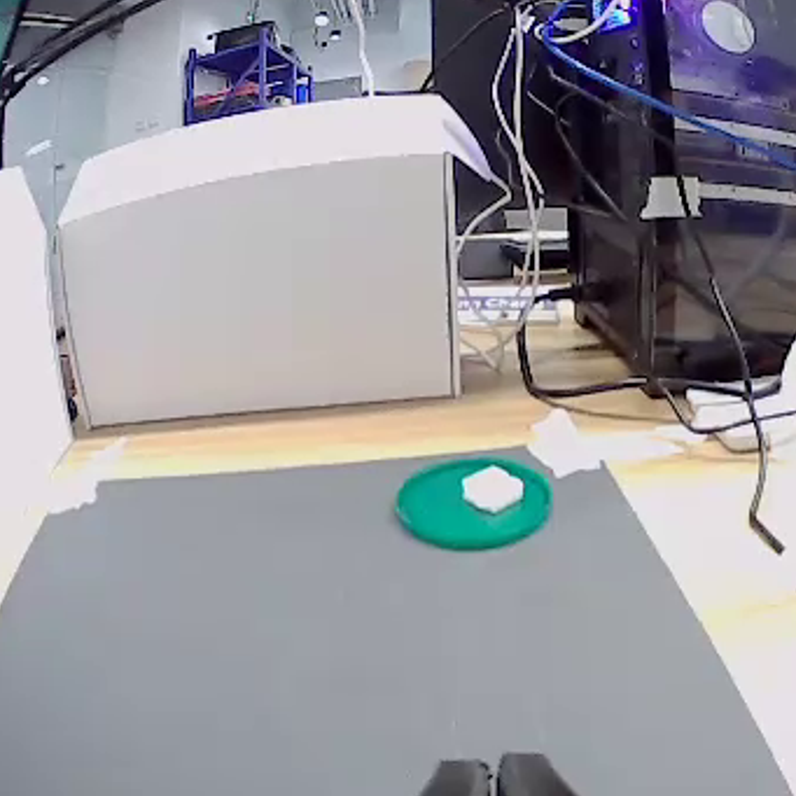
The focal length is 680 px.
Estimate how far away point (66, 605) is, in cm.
27.3
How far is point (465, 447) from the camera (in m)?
0.446
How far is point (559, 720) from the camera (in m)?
0.228
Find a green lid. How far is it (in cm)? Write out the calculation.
Location: (435, 510)
Edge pixels: (398, 504), (549, 504)
Span in pixels = 549 − 398 = 151 px
Physical span ≈ 8.5 cm
Distance = focal length × physical span / span in pixels = 680 × 8.5 / 151 = 38.3 cm
